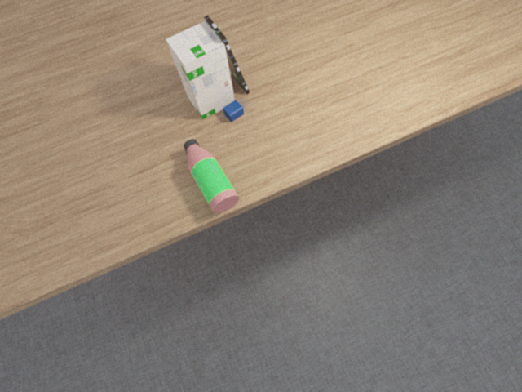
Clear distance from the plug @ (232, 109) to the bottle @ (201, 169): 0.090m
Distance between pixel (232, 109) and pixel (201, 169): 0.169m
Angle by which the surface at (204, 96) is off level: 90°
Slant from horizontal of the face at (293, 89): 0°
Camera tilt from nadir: 23°
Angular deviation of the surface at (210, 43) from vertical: 90°
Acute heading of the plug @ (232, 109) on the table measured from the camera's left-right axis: 38°
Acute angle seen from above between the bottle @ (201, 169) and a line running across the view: 59°
